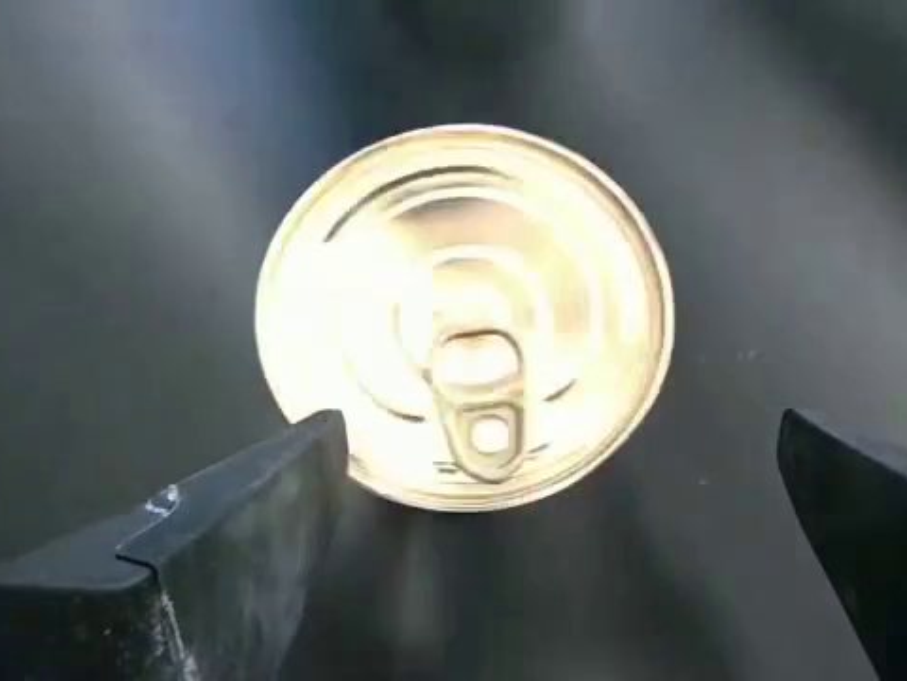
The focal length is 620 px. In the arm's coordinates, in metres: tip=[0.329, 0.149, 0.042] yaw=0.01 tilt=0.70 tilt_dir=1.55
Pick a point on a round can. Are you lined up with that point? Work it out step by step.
Round can: pixel (467, 301)
Spot straight below the gripper: (567, 459)
Offset right in the picture ≈ -0.022 m
Offset up in the picture ≈ 0.034 m
Picture right, in the arm's axes = (cos(yaw), sin(yaw)) = (cos(0.01), sin(0.01)) = (1.000, 0.010)
Picture up, in the arm's axes = (-sin(yaw), cos(yaw)) = (-0.010, 1.000)
Move = offset right · picture right + offset up · picture up = -0.022 · (1.000, 0.010) + 0.034 · (-0.010, 1.000) = (-0.022, 0.034) m
New position = tip + move = (0.329, 0.149) + (-0.022, 0.034) = (0.307, 0.183) m
Length of the move = √((-0.022)² + 0.034²) = 0.040 m
Lined up (within 0.02 m)? 0.040 ≥ 0.02, so no
